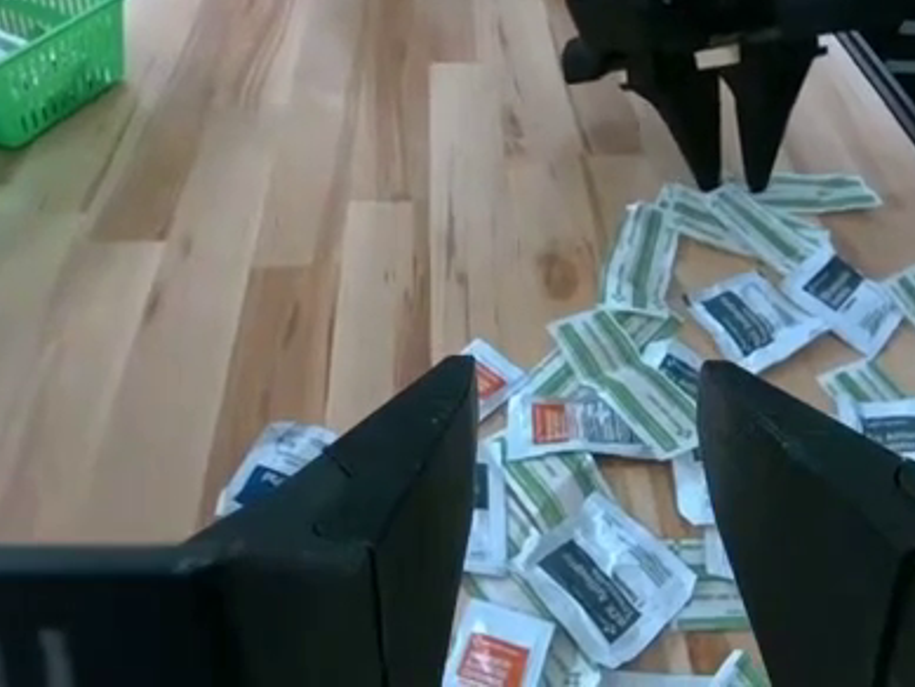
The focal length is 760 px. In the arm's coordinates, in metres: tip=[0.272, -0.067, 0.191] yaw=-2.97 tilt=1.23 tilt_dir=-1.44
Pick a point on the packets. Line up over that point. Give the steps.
Packets: pixel (589, 544)
Spot straight below the gripper: below the picture
Gap right in the picture ≈ 0.027 m
Gap up in the picture ≈ 0.081 m
Picture right, in the arm's axes = (cos(yaw), sin(yaw)) = (cos(-2.97), sin(-2.97)) = (-0.985, -0.171)
Picture up, in the arm's axes = (-sin(yaw), cos(yaw)) = (0.171, -0.985)
Move = gap right · picture right + gap up · picture up = 0.027 · (-0.985, -0.171) + 0.081 · (0.171, -0.985) = (-0.013, -0.084) m
Goal = tip + move = (0.272, -0.067) + (-0.013, -0.084) = (0.259, -0.151) m
Distance to move = √((-0.013)² + (-0.084)²) = 0.085 m
Already lined up (within 0.02 m)? 0.085 ≥ 0.02, so no
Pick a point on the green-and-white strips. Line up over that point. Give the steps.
Green-and-white strips: pixel (763, 196)
Spot straight below the gripper: below the picture
Gap right in the picture ≈ 0.140 m
Gap up in the picture ≈ 0.296 m
Picture right, in the arm's axes = (cos(yaw), sin(yaw)) = (cos(-2.97), sin(-2.97)) = (-0.985, -0.171)
Picture up, in the arm's axes = (-sin(yaw), cos(yaw)) = (0.171, -0.985)
Move = gap right · picture right + gap up · picture up = 0.140 · (-0.985, -0.171) + 0.296 · (0.171, -0.985) = (-0.087, -0.316) m
Goal = tip + move = (0.272, -0.067) + (-0.087, -0.316) = (0.185, -0.383) m
Distance to move = √((-0.087)² + (-0.316)²) = 0.328 m
Already lined up (within 0.02 m)? 0.328 ≥ 0.02, so no
